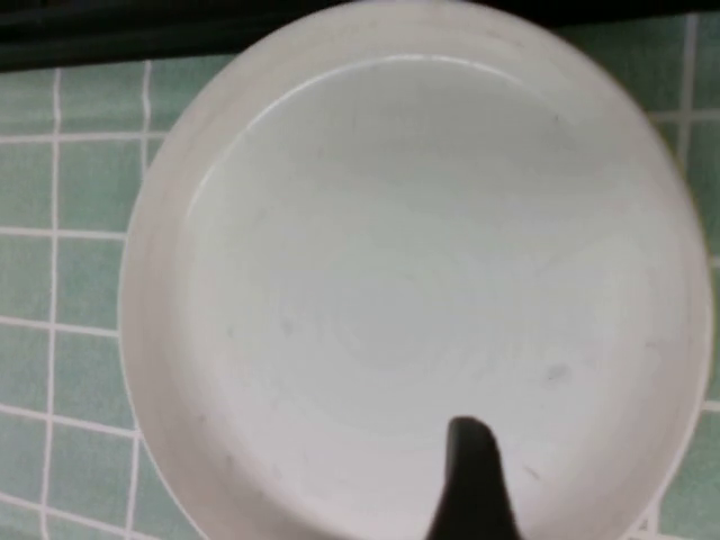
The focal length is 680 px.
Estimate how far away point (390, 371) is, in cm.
25.7
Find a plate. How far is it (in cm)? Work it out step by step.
Pixel: (416, 270)
Edge pixels: (122, 270), (708, 270)
Size in pixels = 708 − 122 = 586 px
Actual size ≈ 21.1 cm
Distance = focal length × actual size ÷ size in pixels = 680 × 21.1 ÷ 586 = 24.5 cm
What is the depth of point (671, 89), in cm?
21.9
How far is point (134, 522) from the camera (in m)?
0.315
